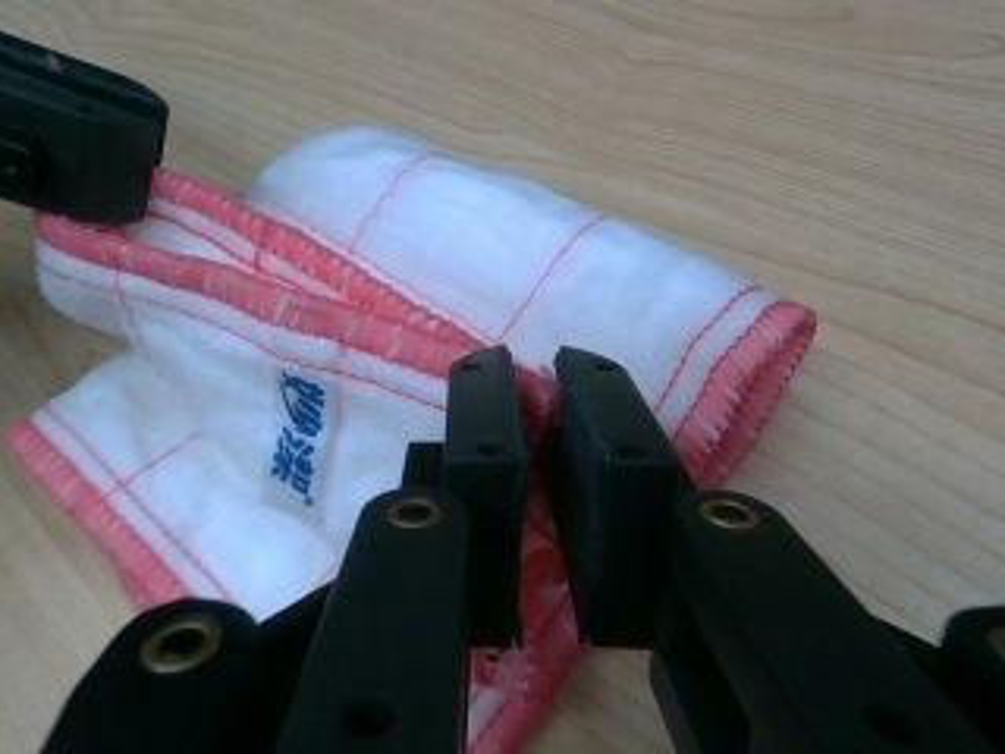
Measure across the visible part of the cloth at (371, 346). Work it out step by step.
Physical size ≈ 14.9 cm
Edge pixels: (16, 452), (691, 252)
Size in pixels = √((691 - 16)² + (452 - 252)²) = 704 px
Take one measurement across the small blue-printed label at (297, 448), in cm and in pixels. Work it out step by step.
Physical size ≈ 1.9 cm
Edge pixels: (295, 490), (303, 378)
Size in pixels = √((303 - 295)² + (490 - 378)²) = 112 px
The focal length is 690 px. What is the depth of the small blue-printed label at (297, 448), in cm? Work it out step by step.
Depth = focal length × physical size / size in pixels = 690 × 1.9 / 112 = 11.7 cm
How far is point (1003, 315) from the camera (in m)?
0.145
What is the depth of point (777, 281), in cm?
16.1
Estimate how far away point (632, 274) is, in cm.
13.4
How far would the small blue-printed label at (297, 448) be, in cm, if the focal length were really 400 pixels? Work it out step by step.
Depth = focal length × physical size / size in pixels = 400 × 1.9 / 112 = 6.8 cm
